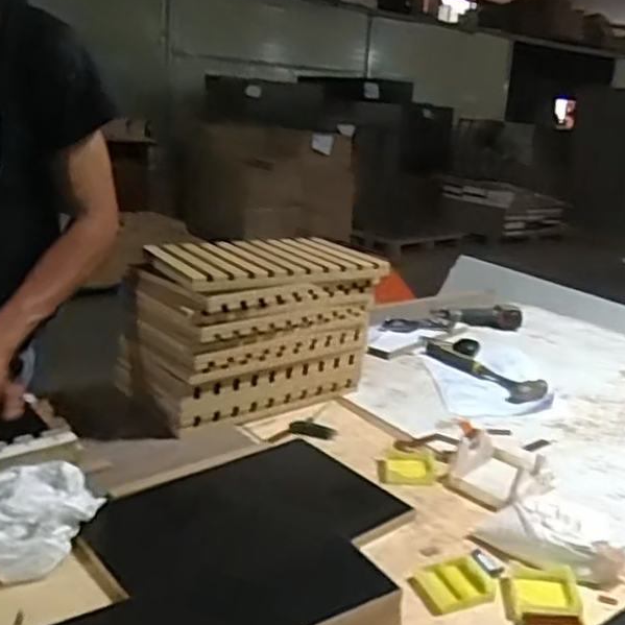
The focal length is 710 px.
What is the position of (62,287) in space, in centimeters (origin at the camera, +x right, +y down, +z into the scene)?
(-34.5, -3.6, 100.8)

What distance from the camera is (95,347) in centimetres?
116.6

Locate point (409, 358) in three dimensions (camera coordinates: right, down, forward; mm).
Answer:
(190, 89, 1383)

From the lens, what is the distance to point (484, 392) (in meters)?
1.232

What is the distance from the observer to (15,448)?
89.9 centimetres

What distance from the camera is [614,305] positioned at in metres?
2.499

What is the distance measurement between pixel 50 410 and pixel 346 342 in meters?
0.454

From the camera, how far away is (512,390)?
4.037ft

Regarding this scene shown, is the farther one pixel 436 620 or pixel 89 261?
pixel 89 261

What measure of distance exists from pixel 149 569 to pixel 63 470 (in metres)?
0.218

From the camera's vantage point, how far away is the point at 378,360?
1.374 meters

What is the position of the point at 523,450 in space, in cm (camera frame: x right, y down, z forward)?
(31.3, 20.4, 104.8)

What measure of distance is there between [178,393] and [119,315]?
22.2cm

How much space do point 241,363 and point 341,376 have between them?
0.663ft

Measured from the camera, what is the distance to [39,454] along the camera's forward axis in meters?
0.906

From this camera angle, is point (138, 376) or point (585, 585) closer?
point (585, 585)

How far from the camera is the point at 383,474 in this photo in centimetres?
96.3

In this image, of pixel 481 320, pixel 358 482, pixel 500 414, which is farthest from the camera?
pixel 481 320

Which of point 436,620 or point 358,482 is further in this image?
point 358,482

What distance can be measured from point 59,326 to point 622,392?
97.2 centimetres

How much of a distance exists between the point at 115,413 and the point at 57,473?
1.023 feet

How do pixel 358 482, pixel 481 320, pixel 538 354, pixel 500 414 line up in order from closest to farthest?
1. pixel 358 482
2. pixel 500 414
3. pixel 538 354
4. pixel 481 320

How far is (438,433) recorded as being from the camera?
1.077 meters
